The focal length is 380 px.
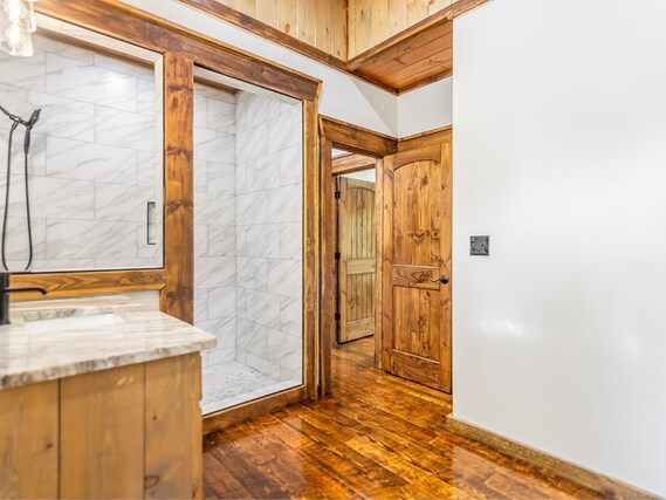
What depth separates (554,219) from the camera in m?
1.97

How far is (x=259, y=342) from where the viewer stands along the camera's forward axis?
137 inches

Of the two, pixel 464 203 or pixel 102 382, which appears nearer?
pixel 102 382

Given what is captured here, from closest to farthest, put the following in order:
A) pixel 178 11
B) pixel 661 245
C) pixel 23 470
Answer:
pixel 23 470, pixel 661 245, pixel 178 11

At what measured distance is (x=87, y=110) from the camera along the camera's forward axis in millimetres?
2974

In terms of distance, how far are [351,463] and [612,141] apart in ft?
6.77

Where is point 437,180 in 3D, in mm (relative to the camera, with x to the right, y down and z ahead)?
(854, -566, 3114)

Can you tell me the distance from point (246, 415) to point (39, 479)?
1.70 meters

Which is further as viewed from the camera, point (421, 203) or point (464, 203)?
point (421, 203)

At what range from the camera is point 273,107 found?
3.32 metres

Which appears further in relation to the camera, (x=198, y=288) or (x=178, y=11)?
(x=198, y=288)

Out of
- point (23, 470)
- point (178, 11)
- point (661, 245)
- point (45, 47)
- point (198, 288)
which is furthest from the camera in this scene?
point (198, 288)

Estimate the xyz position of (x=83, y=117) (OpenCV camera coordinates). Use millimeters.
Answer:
(-1921, -1020, 2963)

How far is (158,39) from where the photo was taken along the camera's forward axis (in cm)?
214

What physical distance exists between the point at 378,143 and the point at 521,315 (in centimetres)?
193

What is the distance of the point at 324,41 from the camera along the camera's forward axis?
297 cm

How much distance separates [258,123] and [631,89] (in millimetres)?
2777

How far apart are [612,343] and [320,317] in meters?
1.84

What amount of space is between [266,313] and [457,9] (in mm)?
2674

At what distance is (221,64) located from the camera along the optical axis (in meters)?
2.40

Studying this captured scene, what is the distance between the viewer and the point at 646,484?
1.68m

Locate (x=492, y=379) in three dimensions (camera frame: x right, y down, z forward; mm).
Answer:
(930, 758, 2217)

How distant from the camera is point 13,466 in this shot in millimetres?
887
